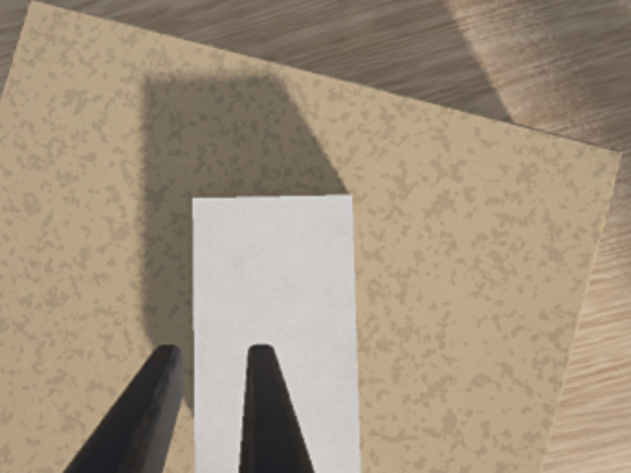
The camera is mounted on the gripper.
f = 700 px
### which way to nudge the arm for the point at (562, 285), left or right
right

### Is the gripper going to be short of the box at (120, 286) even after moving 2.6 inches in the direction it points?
Yes

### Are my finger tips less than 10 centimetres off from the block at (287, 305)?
Yes

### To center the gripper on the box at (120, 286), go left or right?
left

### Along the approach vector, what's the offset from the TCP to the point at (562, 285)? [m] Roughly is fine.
0.07

